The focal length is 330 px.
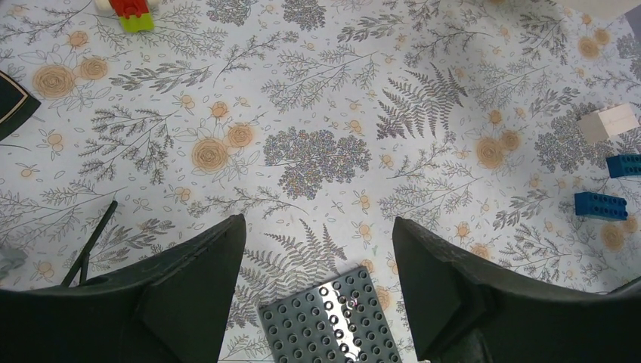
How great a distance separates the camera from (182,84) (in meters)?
0.377

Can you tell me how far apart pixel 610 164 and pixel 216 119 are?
56.7cm

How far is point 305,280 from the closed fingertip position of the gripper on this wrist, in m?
0.232

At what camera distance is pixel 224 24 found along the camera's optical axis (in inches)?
15.84

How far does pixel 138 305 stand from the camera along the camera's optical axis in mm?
66

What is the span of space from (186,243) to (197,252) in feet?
0.044

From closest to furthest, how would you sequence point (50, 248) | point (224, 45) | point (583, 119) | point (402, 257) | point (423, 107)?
point (402, 257) → point (50, 248) → point (224, 45) → point (423, 107) → point (583, 119)

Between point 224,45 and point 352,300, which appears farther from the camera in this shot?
point 224,45

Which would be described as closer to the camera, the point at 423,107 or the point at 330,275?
the point at 330,275

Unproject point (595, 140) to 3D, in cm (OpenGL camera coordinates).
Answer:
(40.2, 6.6, -47.2)

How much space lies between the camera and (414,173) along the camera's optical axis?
1.366 feet

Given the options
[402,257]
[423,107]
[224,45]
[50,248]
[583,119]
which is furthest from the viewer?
[583,119]

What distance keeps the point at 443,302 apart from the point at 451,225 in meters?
0.352

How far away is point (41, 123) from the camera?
33.9 centimetres

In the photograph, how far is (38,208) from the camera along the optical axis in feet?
1.061

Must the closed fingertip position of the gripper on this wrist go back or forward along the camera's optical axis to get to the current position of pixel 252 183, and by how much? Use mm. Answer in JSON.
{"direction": "forward", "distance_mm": 223}

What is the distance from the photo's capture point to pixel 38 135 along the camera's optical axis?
33.6cm

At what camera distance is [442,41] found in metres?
0.466

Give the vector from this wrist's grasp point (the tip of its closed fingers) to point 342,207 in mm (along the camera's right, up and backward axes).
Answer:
(27, -8, -239)

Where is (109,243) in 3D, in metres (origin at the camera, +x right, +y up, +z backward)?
(-0.218, -0.060, -0.330)

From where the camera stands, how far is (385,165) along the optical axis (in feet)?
1.346

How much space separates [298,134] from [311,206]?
0.089 meters

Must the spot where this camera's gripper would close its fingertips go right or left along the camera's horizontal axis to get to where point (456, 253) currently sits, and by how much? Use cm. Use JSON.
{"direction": "right", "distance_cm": 4.3}

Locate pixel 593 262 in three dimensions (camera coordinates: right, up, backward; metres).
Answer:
(0.378, -0.108, -0.447)

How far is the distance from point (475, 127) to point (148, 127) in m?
0.417

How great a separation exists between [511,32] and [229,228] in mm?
554

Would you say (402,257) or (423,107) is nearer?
(402,257)
